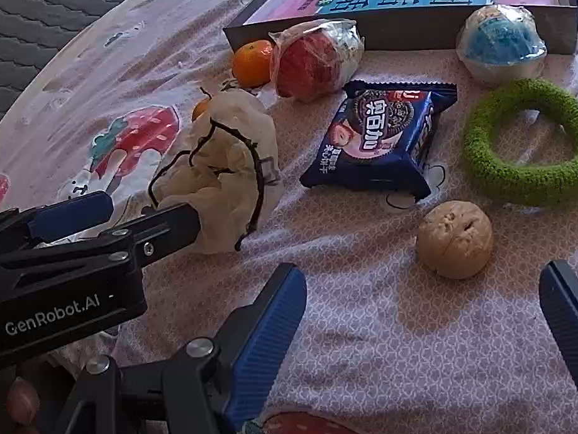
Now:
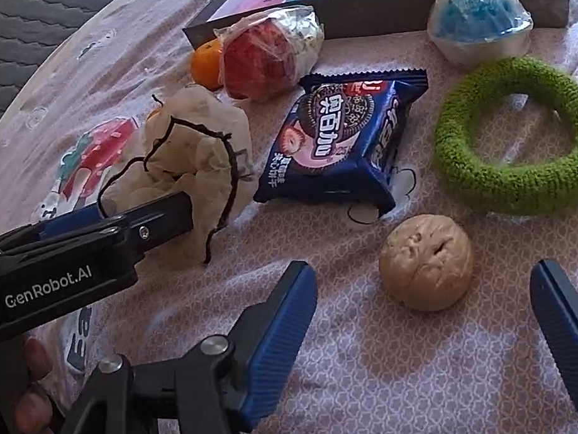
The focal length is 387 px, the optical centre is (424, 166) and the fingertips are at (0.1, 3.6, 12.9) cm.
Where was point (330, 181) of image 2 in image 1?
[376, 170]
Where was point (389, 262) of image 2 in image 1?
[428, 235]
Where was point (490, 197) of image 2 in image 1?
[509, 189]
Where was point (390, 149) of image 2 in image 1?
[424, 148]
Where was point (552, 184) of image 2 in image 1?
[558, 182]
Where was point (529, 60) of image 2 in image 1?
[542, 82]
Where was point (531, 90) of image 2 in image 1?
[543, 107]
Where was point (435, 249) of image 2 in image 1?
[465, 226]
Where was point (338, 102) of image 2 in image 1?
[382, 106]
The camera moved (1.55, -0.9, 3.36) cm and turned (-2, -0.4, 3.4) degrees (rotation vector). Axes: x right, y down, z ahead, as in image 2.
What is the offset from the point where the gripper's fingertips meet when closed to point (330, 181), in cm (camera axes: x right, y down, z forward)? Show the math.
Match in image 1: (376, 170)
Lens distortion: small
With the camera's turn undone = (376, 170) rotated by (2, 0.4, -3.4) degrees = (379, 159)
Disparity in x = 379 - 330 = 49 px
Pixels from centre = 379 - 424 = -45 px
Depth = (focal length × move right - pixels from centre × move ahead) / disparity = (387 × 1.55 - (-45) × 3.36) / 49 = (599.85 - (-151.2)) / 49 = 751.05 / 49 = 15.3 cm
Right of the camera = (x - centre x) × depth / focal length = (330 - 424) × 15.3 / 387 = -3.7 cm
Down from the camera = (y - centre y) × depth / focal length = (181 - 166) × 15.3 / 387 = 0.6 cm
From the fingertips = (right, down, depth) - fingertips = (-3.7, 0.6, 15.3) - (0.1, 3.6, 12.9) = (-3.8, -3.0, 2.4) cm
Between the fingers? no
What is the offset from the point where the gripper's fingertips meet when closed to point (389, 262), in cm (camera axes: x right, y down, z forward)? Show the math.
Match in image 1: (428, 235)
Lens distortion: small
With the camera's turn undone = (428, 235) rotated by (2, 0.4, -3.4) degrees = (434, 221)
Disparity in x = 434 - 389 = 45 px
Pixels from centre = 434 - 424 = 10 px
Depth = (focal length × move right - pixels from centre × move ahead) / disparity = (387 × 1.55 - 10 × 3.36) / 45 = (599.85 - 33.6) / 45 = 566.25 / 45 = 12.6 cm
Right of the camera = (x - centre x) × depth / focal length = (389 - 424) × 12.6 / 387 = -1.1 cm
Down from the camera = (y - centre y) × depth / focal length = (262 - 166) × 12.6 / 387 = 3.1 cm
From the fingertips = (right, down, depth) - fingertips = (-1.1, 3.1, 12.6) - (0.1, 3.6, 12.9) = (-1.2, -0.5, -0.3) cm
Between the fingers? yes
